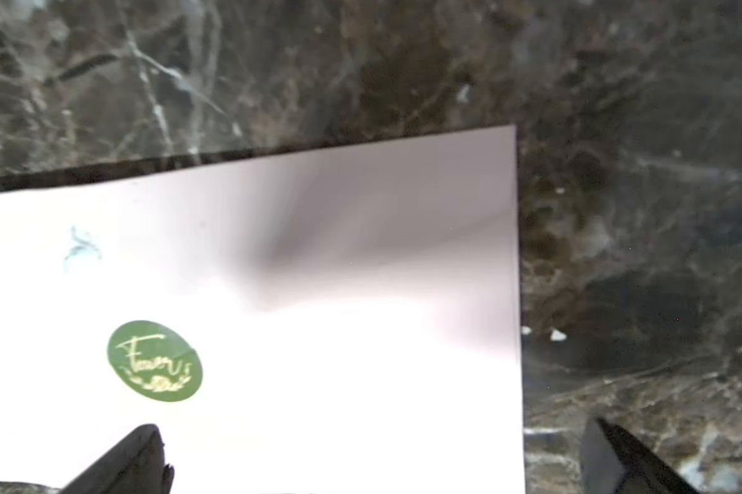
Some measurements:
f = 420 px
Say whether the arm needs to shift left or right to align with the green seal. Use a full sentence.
To reach the green seal, the hand has to go left.
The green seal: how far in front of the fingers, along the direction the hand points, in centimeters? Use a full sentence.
The along-axis distance from the fingertips to the green seal works out to 3.6 cm.
